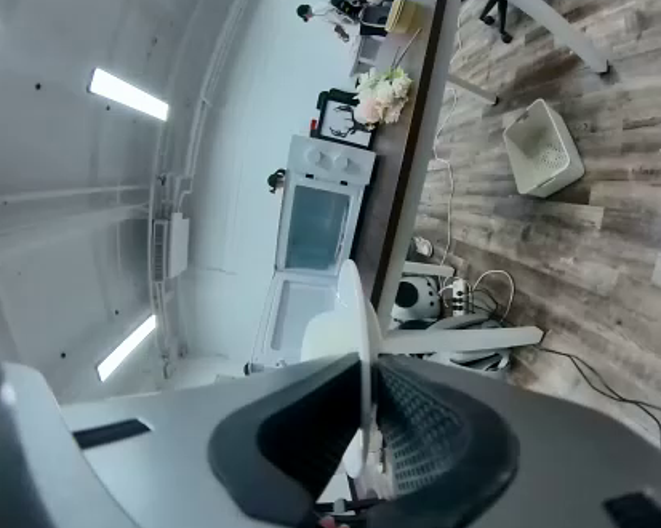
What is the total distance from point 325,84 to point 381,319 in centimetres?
394.5

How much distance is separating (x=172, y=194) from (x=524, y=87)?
166.21 inches

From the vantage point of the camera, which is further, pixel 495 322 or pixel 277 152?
pixel 277 152

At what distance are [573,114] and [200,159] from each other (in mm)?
4420

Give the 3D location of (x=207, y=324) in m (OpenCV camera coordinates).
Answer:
(-2.320, 1.132, 4.427)

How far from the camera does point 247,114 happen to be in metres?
3.37

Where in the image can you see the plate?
(352, 308)

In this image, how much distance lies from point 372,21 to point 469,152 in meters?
2.61

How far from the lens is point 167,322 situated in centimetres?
396.1

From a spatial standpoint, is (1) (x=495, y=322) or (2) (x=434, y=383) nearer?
(2) (x=434, y=383)

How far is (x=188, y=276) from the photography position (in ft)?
13.57

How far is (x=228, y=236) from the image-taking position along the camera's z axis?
13.135 feet

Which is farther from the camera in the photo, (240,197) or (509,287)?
(240,197)

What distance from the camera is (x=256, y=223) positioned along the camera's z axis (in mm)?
3960

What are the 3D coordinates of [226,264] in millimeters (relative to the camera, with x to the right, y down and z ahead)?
(-1789, 30, 4133)

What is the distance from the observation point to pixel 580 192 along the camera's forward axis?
586mm

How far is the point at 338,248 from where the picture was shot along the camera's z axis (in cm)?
83.4

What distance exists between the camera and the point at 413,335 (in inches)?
26.72
